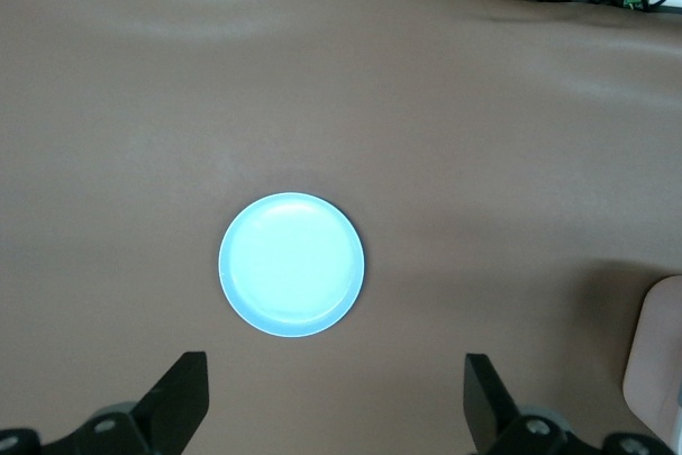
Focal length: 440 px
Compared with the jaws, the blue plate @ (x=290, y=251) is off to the left.
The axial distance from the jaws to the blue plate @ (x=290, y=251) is 40.1 centimeters.
